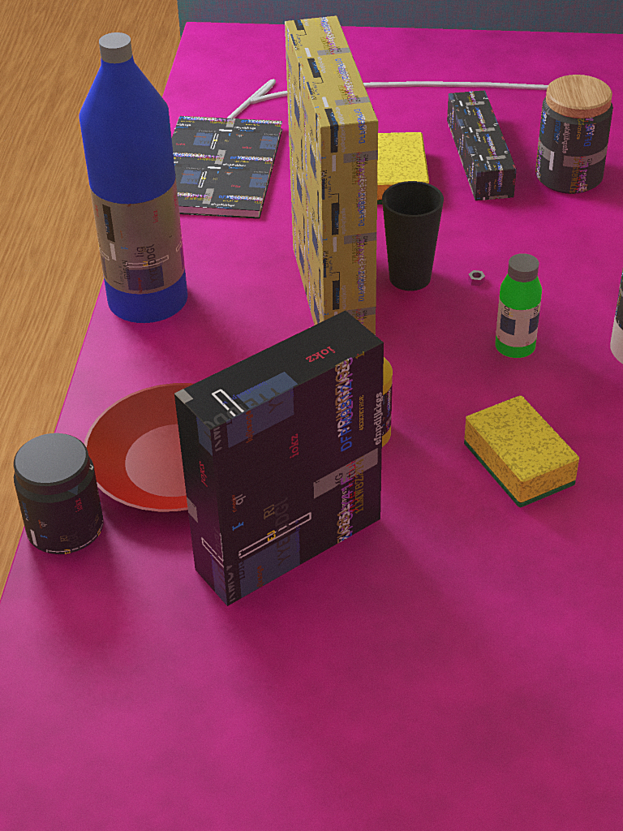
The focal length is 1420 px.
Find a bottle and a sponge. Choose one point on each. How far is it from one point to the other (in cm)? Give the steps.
Bottle: at (133, 188), depth ~ 140.6 cm
Sponge: at (521, 450), depth ~ 132.2 cm
Offset in the image plane ~ 45.2 cm
Depth offset = 140.6 - 132.2 = 8.4 cm
Distance = sqrt(offset in the image plane**2 + depth offset**2) = sqrt(45.2**2 + 8.4**2) = 46.0 cm
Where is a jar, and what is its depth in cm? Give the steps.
Pixel: (573, 134)
Edges: (565, 192), (582, 75)
Size in the image = sqrt((582 - 565)**2 + (192 - 75)**2) = 118 px
Physical size ~ 13.5 cm
Distance from the camera = focal length * physical size / size in the image = 1420 * 13.5 / 118 = 162.5 cm
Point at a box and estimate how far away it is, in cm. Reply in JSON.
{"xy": [332, 171], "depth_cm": 131.1}
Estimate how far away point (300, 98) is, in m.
1.381
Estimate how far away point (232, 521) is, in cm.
117.7
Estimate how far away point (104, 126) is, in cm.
136.5
